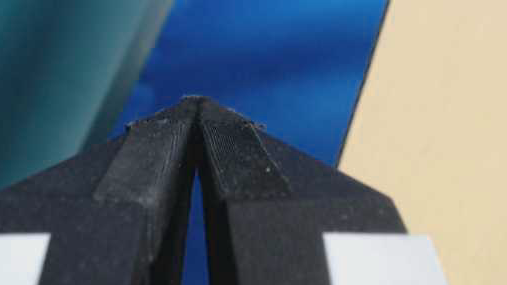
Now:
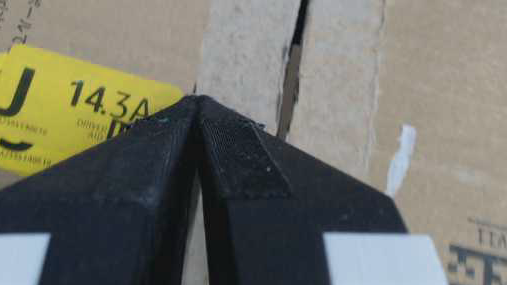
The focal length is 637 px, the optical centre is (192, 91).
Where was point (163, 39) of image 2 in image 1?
out of view
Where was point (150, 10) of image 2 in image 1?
out of view
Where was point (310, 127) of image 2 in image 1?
out of view
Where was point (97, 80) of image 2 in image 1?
out of view
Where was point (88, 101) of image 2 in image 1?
out of view
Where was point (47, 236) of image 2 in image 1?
on the gripper
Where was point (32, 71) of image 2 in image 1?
out of view
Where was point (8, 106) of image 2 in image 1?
out of view
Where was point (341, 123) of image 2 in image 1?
out of view
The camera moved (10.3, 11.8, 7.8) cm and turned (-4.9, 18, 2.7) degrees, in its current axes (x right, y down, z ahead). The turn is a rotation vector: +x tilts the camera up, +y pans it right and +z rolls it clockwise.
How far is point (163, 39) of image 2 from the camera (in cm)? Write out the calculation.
Match in image 1: out of view, so can't triangulate
Depth ≈ 18.8 cm
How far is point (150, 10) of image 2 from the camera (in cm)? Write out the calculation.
Match in image 1: out of view, so can't triangulate
Depth ≈ 19.0 cm
